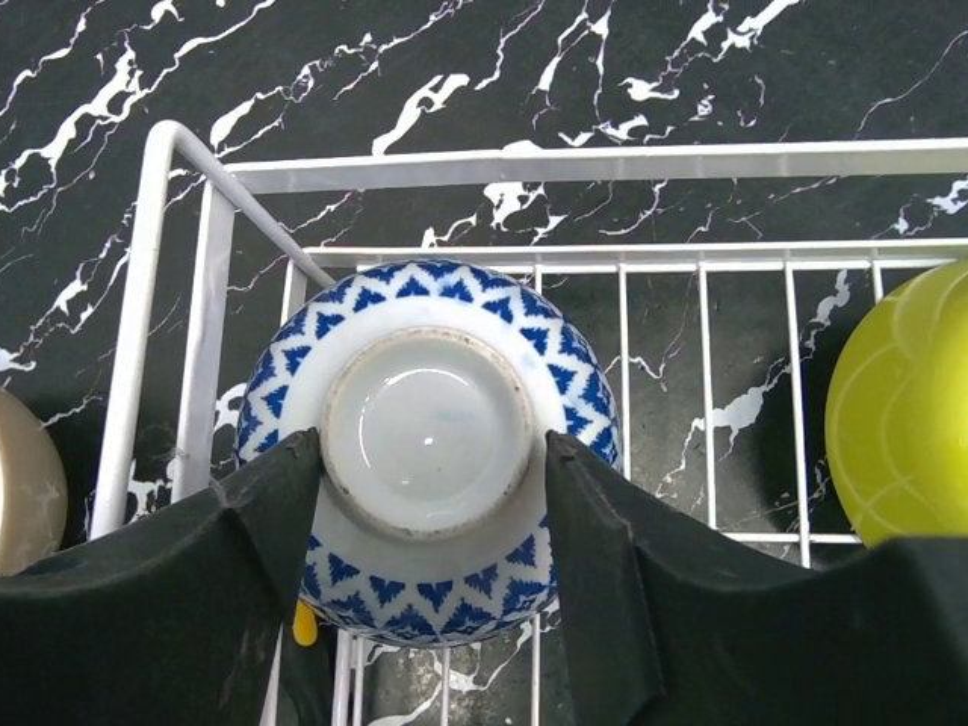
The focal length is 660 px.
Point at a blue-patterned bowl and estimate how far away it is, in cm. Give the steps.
Location: (428, 362)
Edge pixels: (356, 275), (515, 621)
Size in the image = √((515 − 356)² + (621 − 275)²) = 381 px
True size ≈ 9.1 cm
Distance = focal length × true size / size in the image = 660 × 9.1 / 381 = 15.8 cm
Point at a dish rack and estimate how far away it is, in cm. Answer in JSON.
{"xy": [238, 182], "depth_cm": 15.9}
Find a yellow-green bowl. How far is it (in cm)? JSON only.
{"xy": [964, 422], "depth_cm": 15.4}
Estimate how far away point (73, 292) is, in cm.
27.9
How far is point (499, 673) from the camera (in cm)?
23.6
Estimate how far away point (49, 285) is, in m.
0.280
